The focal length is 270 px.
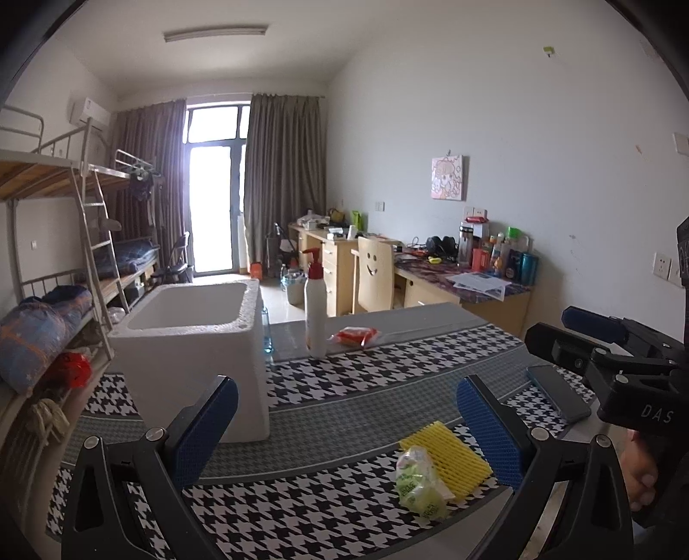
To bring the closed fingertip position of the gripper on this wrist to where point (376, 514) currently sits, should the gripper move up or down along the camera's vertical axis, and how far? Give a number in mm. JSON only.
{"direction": "down", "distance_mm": 180}

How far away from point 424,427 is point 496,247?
3.868ft

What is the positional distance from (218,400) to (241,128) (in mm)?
4193

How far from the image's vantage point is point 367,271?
4.717ft

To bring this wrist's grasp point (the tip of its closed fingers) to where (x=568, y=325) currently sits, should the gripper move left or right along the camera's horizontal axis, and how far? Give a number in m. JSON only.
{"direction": "right", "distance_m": 0.179}

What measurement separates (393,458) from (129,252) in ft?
11.52

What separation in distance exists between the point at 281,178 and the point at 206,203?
1158 millimetres

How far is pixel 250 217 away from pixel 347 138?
1687 mm

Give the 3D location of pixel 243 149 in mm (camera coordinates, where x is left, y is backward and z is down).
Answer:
(1500, -3193, -2179)

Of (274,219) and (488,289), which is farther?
(274,219)

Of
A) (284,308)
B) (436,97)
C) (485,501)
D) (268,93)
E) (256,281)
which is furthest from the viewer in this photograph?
(268,93)

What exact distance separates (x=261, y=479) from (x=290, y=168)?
387.4 centimetres

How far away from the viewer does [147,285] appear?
262.5cm

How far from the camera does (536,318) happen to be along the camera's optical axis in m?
1.07

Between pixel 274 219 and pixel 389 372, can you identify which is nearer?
pixel 389 372

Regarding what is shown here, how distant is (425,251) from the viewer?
1.51m

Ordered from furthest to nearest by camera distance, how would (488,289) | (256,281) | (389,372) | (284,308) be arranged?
(284,308) → (488,289) → (389,372) → (256,281)

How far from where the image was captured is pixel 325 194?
3.70 m

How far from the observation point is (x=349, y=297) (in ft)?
6.90

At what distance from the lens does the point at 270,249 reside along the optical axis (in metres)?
3.25

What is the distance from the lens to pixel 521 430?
0.06 meters

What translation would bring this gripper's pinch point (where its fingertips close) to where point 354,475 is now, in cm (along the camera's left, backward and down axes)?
(-0.9, -12.0, 16.1)

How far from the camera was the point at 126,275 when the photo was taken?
2.13 metres

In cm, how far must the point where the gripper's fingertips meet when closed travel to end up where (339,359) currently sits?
35.8

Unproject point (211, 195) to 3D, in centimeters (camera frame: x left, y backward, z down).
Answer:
(192.8, -323.6, -149.1)

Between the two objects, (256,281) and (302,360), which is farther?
(302,360)

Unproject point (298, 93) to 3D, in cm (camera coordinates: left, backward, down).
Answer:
(71.8, -304.1, -308.5)
